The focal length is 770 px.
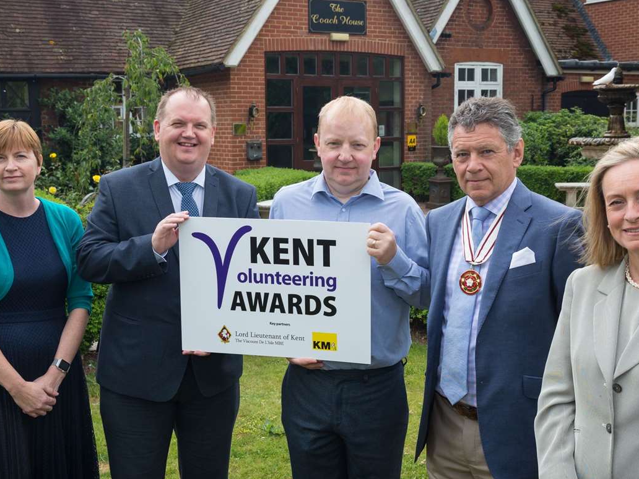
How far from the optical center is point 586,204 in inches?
102

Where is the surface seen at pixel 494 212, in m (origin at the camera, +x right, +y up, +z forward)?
(0.68, 0.11, 3.07)

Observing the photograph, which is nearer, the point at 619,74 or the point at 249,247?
the point at 249,247

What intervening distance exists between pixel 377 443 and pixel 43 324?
151 cm

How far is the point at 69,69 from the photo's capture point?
17.1 m

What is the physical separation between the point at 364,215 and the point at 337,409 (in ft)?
2.65

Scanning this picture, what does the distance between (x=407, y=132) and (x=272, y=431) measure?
13833mm

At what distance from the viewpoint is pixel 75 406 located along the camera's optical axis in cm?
339

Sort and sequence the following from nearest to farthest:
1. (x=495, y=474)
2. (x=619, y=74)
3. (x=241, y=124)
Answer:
(x=495, y=474) → (x=619, y=74) → (x=241, y=124)

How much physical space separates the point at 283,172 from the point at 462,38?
8.55 meters

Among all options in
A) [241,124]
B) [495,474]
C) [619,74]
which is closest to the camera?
[495,474]

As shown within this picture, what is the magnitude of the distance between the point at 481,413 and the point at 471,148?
1006mm

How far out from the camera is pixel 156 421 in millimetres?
3280

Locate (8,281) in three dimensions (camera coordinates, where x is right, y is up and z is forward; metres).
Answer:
(-1.30, -0.18, 3.16)

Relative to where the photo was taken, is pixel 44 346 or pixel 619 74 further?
pixel 619 74

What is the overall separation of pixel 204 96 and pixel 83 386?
1413mm

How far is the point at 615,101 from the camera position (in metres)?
12.2

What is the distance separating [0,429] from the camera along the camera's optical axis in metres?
3.17

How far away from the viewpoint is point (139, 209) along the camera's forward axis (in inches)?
130

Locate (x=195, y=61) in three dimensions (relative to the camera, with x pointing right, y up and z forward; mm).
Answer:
(-2684, 3847, 16570)

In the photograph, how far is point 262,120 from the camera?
16.5 meters

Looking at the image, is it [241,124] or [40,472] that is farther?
[241,124]

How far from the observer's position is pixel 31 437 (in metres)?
3.28
